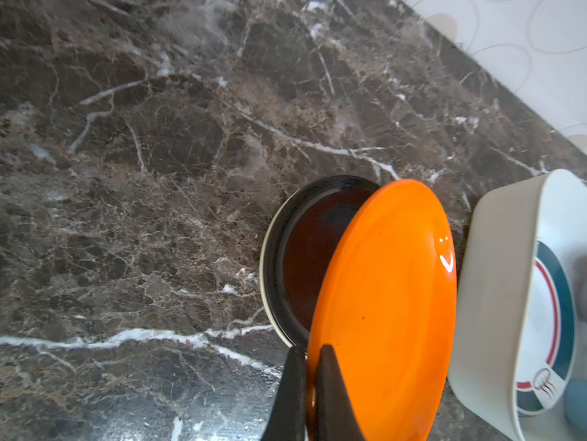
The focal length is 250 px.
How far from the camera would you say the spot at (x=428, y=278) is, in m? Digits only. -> 0.157
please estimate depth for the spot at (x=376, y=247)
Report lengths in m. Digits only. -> 0.126
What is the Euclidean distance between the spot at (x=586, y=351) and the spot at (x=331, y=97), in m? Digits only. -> 0.513
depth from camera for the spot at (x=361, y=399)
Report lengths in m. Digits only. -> 0.124
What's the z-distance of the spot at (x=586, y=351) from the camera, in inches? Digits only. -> 13.5
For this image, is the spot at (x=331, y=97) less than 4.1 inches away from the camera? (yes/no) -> no
